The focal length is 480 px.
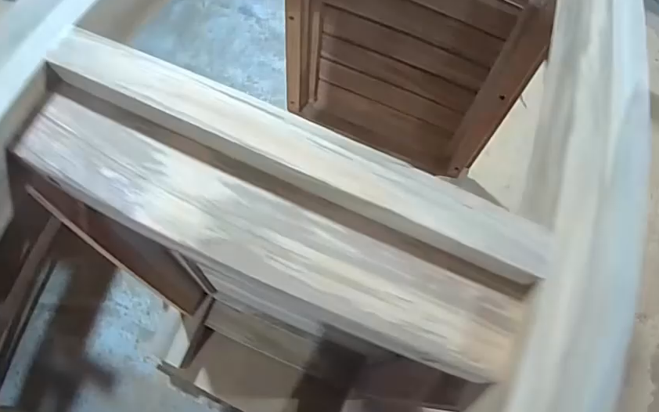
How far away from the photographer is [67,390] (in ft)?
4.211

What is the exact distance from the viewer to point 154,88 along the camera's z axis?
0.555ft

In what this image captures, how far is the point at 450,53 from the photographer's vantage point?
540 millimetres

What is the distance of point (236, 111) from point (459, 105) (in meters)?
0.501

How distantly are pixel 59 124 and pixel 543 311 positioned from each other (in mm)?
199

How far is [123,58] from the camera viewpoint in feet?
0.564

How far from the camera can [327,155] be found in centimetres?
16.7

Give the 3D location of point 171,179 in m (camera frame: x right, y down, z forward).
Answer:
(-0.058, -0.010, 0.170)

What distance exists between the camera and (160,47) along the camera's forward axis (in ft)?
5.654

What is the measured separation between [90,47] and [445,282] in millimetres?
168

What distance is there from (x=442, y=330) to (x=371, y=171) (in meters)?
0.061

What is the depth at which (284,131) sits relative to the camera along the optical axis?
16.9 cm

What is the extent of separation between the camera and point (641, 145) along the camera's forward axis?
0.190 m

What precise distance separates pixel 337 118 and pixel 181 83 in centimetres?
57.3

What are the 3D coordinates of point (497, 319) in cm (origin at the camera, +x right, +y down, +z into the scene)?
(6.1, 4.2, 16.5)

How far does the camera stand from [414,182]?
16.9cm

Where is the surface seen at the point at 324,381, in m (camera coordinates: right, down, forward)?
(-0.008, 0.251, 0.660)
